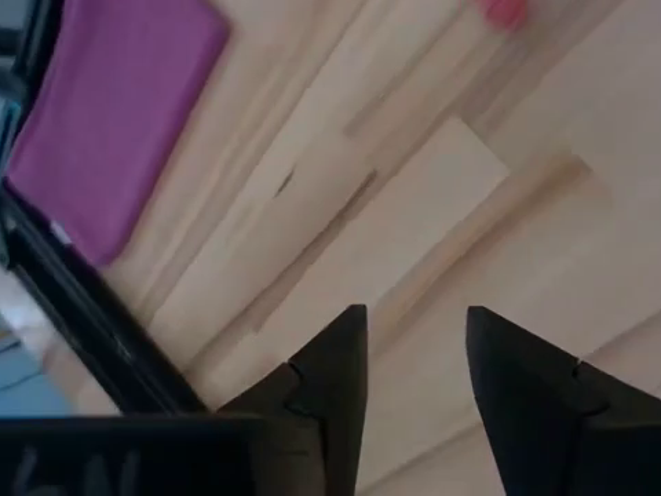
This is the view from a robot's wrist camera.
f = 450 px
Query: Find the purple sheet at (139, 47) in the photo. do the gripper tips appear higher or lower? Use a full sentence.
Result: In the photo, the gripper tips appear lower than the purple sheet at (139, 47).
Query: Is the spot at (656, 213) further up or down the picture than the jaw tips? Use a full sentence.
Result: In the picture, the spot at (656, 213) appears further up.
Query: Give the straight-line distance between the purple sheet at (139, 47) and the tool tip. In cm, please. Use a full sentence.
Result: Measured from the fingertips, the purple sheet is 27.7 cm away.
